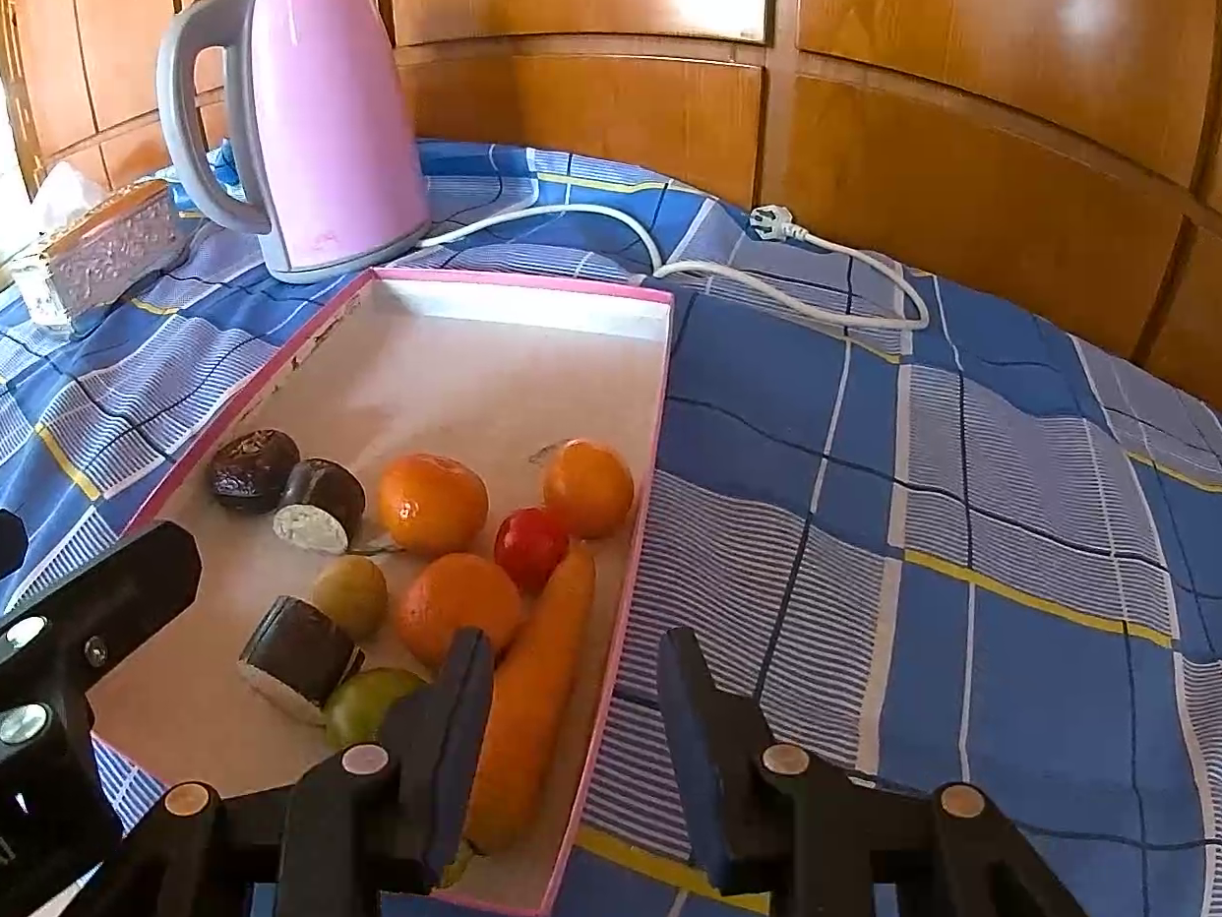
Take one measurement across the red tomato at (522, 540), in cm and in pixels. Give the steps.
Physical size ~ 2.3 cm
Endpoints: (500, 524), (558, 565)
Apparent size = sqrt((558 - 500)**2 + (565 - 524)**2) = 71 px
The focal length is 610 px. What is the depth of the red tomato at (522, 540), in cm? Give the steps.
Depth = focal length * physical size / apparent size = 610 * 2.3 / 71 = 19.8 cm
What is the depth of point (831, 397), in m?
0.297
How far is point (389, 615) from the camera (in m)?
0.200
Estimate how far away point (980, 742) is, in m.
0.162
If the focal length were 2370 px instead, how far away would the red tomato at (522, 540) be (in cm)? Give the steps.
Depth = focal length * physical size / apparent size = 2370 * 2.3 / 71 = 76.8 cm
